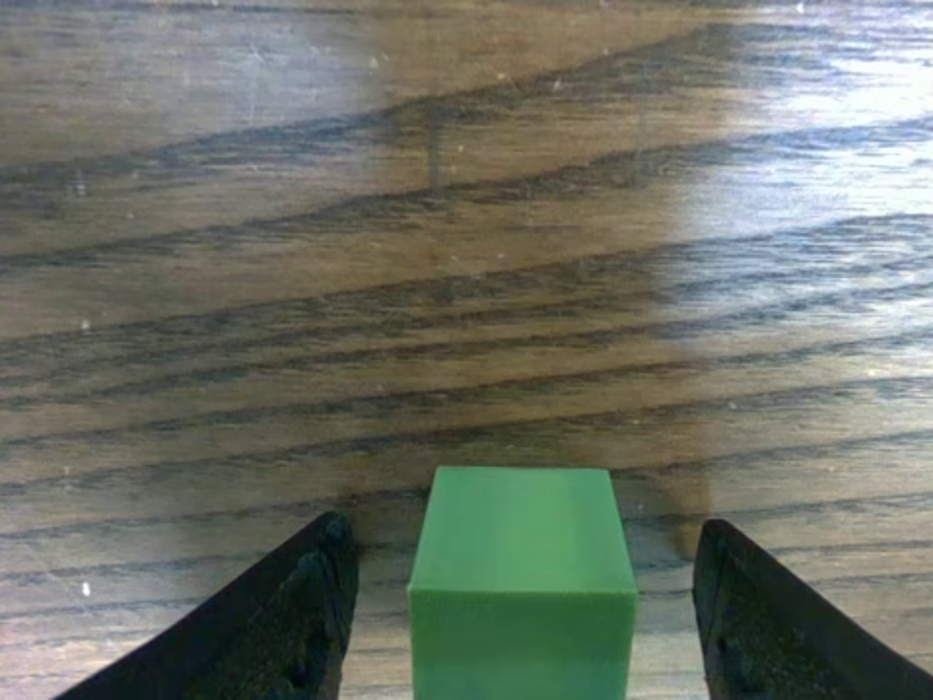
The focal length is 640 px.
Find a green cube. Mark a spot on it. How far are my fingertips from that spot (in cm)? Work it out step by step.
Where the fingertips would meet: pixel (523, 552), depth ~ 9.9 cm
Green cube: pixel (521, 590), depth ~ 7.1 cm
Ahead = object depth - fingertip depth = 7.1 - 9.9 = -2.8 cm
Right of the fingertips ~ 0.0 cm
Down from the fingertips ~ -0.4 cm
Total distance = sqrt(ahead**2 + right**2 + down**2) = sqrt((-2.8)**2 + 0.0**2 + (-0.4)**2) = 2.8 cm
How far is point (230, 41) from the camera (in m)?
0.076
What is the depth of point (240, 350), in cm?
8.9
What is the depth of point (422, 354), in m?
0.090
